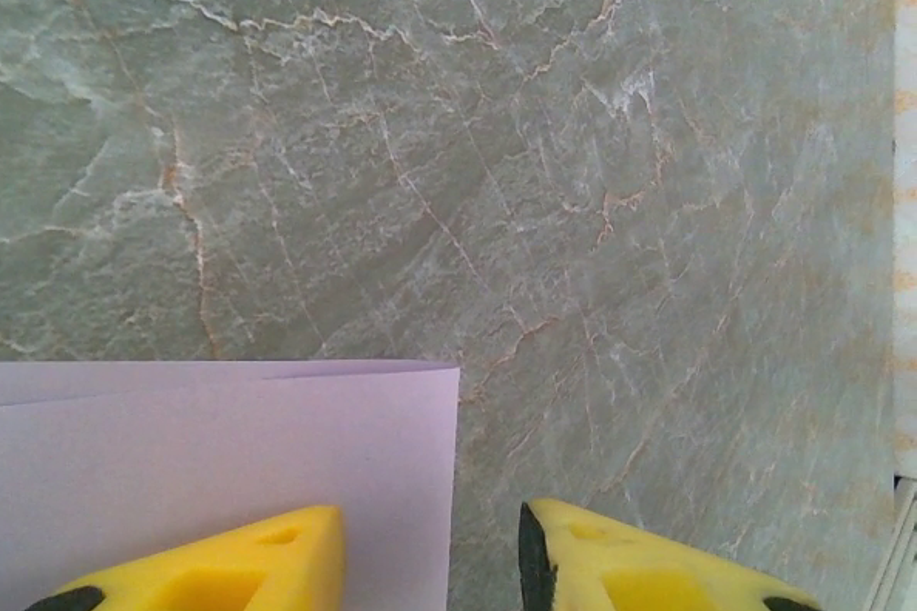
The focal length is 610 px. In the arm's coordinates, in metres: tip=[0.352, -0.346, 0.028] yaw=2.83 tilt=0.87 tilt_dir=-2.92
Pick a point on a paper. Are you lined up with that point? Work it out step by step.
Paper: pixel (57, 491)
Where the gripper would land if lowered straight down: (373, 512)
Error right in the image ~ -0.046 m
Error up in the image ~ 0.015 m
Image right, in the arm's axes = (cos(yaw), sin(yaw)) = (cos(2.83), sin(2.83)) = (-0.952, 0.307)
Image up, in the arm's axes = (-sin(yaw), cos(yaw)) = (-0.307, -0.952)
Move = error right * image right + error up * image up = -0.046 * (-0.952, 0.307) + 0.015 * (-0.307, -0.952) = (0.039, -0.028) m
New position = tip + move = (0.352, -0.346) + (0.039, -0.028) = (0.391, -0.374) m
Length of the move = sqrt(0.039**2 + (-0.028)**2) = 0.048 m
Lined up (within 0.02 m)? 0.048 >= 0.02, so no
